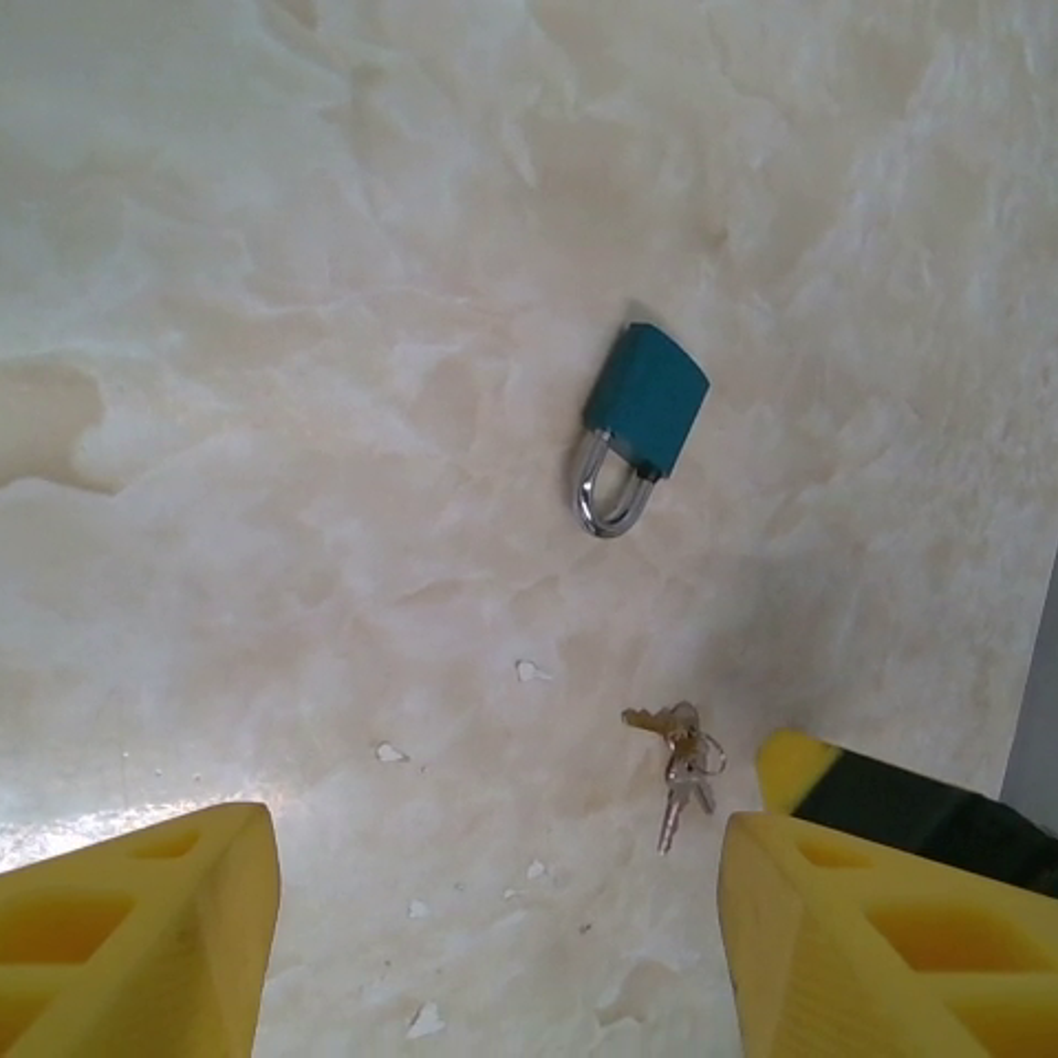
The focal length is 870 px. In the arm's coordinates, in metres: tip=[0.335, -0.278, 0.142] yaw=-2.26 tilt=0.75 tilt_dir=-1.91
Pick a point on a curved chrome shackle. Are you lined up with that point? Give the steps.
Curved chrome shackle: at (627, 508)
Going straight down, the gripper lands at: (115, 596)
Offset right in the image ~ 0.154 m
Offset up in the image ~ 0.003 m
Image right, in the arm's axes = (cos(yaw), sin(yaw)) = (cos(-2.26), sin(-2.26)) = (-0.636, -0.772)
Image up, in the arm's axes = (-sin(yaw), cos(yaw)) = (0.772, -0.636)
Move = offset right * image right + offset up * image up = 0.154 * (-0.636, -0.772) + 0.003 * (0.772, -0.636) = (-0.096, -0.121) m
Target = tip + move = (0.335, -0.278) + (-0.096, -0.121) = (0.239, -0.399) m
Distance to move = sqrt((-0.096)**2 + (-0.121)**2) = 0.154 m
Lined up (within 0.02 m)? 0.154 >= 0.02, so no
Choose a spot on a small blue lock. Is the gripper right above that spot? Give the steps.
Small blue lock: at (651, 386)
Going straight down, the gripper lands at: (115, 596)
Offset right in the image ~ 0.152 m
Offset up in the image ~ 0.041 m
Image right, in the arm's axes = (cos(yaw), sin(yaw)) = (cos(-2.26), sin(-2.26)) = (-0.636, -0.772)
Image up, in the arm's axes = (-sin(yaw), cos(yaw)) = (0.772, -0.636)
Move = offset right * image right + offset up * image up = 0.152 * (-0.636, -0.772) + 0.041 * (0.772, -0.636) = (-0.065, -0.143) m
Target = tip + move = (0.335, -0.278) + (-0.065, -0.143) = (0.270, -0.421) m
Distance to move = sqrt((-0.065)**2 + (-0.143)**2) = 0.157 m
Lined up (within 0.02 m)? 0.157 >= 0.02, so no
